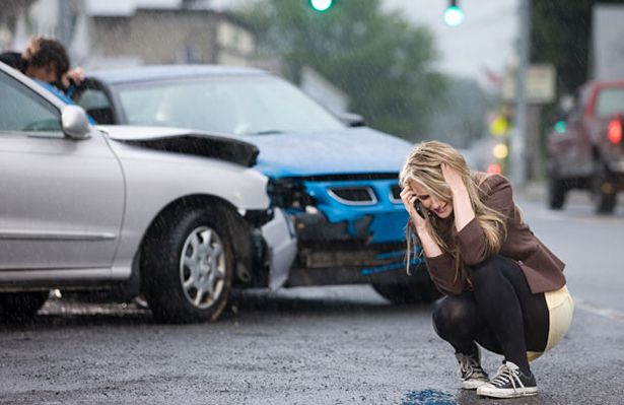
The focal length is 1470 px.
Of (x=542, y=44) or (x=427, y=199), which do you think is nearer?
(x=427, y=199)

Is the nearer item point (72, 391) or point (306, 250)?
point (72, 391)

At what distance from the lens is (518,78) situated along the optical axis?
43.2 meters

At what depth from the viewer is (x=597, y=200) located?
22.4 meters

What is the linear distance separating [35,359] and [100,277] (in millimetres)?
1424

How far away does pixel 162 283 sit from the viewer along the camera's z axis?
26.7 ft

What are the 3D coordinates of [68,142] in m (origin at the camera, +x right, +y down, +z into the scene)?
(-1.33, -0.33, 8.00)

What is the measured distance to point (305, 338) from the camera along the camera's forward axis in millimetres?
7738

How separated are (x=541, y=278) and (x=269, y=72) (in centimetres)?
533

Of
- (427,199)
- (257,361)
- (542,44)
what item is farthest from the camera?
(542,44)

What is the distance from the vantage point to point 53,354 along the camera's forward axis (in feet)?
22.7

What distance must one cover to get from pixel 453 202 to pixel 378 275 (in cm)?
327

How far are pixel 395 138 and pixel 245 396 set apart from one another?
13.5 ft

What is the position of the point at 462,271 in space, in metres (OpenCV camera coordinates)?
(0.59, 0.27, 5.75)

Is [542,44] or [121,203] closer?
[121,203]

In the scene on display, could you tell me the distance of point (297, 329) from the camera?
8.20 meters

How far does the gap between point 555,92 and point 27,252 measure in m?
41.3

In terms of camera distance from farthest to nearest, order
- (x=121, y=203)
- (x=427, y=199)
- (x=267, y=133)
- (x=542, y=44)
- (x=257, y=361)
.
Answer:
(x=542, y=44), (x=267, y=133), (x=121, y=203), (x=257, y=361), (x=427, y=199)

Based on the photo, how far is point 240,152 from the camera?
862 centimetres

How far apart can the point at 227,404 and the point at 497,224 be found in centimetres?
123

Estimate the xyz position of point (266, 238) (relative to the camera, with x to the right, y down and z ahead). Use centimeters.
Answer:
(-26, 21, 848)

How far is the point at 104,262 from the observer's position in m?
8.11

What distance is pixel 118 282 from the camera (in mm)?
8219
